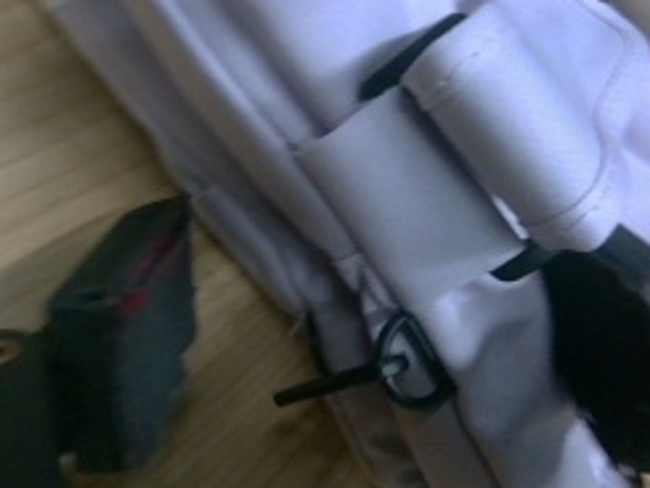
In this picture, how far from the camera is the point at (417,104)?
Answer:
~7.8 centimeters.
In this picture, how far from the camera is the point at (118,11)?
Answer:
~9.4 centimeters.
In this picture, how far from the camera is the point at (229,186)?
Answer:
~9.6 centimeters.
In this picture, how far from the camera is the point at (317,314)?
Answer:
~11.3 centimeters.
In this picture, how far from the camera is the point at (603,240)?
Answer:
~7.7 centimeters.
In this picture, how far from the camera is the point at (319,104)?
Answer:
~8.2 centimeters.
